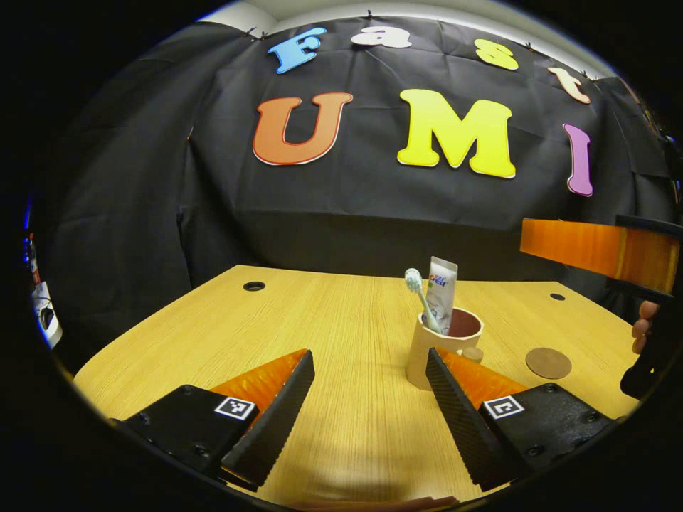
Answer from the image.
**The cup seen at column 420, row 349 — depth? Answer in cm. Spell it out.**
Twenty-one centimetres.

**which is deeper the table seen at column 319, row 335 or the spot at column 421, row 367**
The table seen at column 319, row 335.

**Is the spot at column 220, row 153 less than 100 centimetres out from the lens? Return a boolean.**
True

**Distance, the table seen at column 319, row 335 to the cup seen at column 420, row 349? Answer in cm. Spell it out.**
Seventeen centimetres.

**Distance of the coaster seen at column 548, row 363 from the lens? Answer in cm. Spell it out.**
Twenty centimetres.

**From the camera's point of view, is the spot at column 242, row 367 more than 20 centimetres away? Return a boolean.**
True

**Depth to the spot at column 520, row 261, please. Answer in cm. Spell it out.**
Fifty-four centimetres.

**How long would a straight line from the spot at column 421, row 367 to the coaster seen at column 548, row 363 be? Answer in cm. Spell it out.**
Twenty-four centimetres.

